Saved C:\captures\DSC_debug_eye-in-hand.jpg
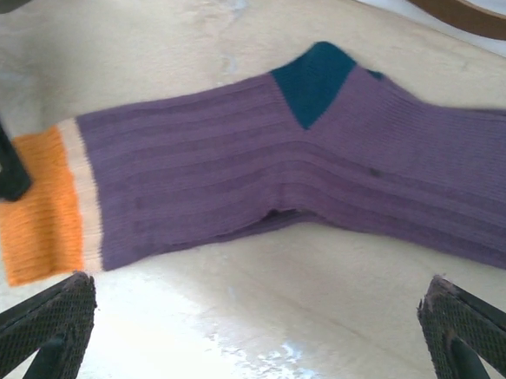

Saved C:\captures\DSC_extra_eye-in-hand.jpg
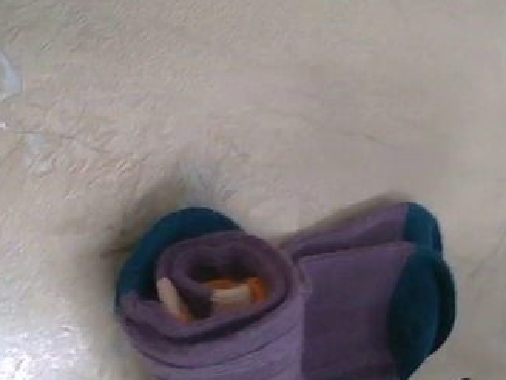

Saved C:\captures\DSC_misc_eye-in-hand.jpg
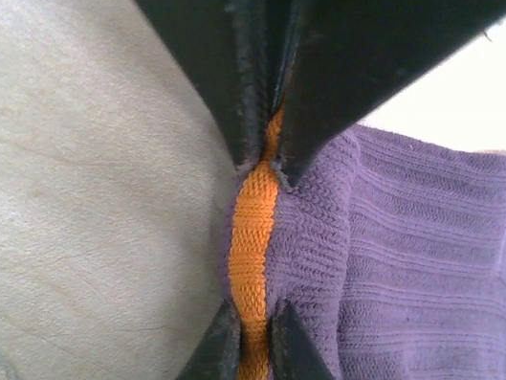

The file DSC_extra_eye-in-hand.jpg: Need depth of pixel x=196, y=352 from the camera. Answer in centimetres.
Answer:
Around 15.9 cm
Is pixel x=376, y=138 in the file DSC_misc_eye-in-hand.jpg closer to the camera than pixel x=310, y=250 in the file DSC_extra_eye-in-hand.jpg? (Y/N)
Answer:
Y
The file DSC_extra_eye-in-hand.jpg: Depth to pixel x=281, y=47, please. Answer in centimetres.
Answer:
Around 21.2 cm
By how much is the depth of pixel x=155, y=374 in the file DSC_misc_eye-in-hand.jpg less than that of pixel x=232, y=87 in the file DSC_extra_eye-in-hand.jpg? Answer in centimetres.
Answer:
10.9 cm
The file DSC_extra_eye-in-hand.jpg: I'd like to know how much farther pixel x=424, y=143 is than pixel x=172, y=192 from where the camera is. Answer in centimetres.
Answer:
Around 10.3 cm
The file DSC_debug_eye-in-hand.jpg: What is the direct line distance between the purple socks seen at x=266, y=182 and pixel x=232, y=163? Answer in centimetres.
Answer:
Around 2.3 cm
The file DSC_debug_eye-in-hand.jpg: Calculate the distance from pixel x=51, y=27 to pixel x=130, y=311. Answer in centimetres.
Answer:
Around 18.6 cm
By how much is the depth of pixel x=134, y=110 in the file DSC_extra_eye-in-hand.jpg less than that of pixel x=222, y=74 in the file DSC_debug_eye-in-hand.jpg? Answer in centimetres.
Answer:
3.0 cm
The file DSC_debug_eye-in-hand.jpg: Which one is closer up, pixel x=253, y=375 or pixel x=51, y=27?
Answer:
Pixel x=253, y=375
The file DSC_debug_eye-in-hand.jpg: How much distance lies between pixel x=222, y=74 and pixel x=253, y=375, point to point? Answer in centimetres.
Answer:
Around 16.8 cm
